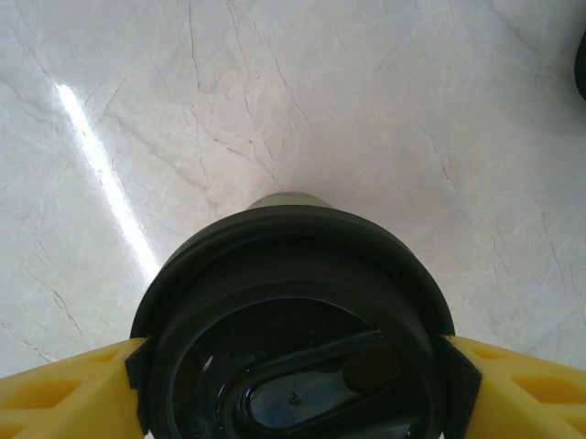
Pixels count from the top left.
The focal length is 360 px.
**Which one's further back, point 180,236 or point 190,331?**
point 180,236

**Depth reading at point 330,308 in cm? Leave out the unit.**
8.3

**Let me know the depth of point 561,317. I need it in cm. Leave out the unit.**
22.8

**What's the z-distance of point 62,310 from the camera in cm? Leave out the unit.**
21.6

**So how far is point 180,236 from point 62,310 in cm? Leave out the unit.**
8.8

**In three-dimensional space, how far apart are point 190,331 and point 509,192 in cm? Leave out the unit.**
20.0

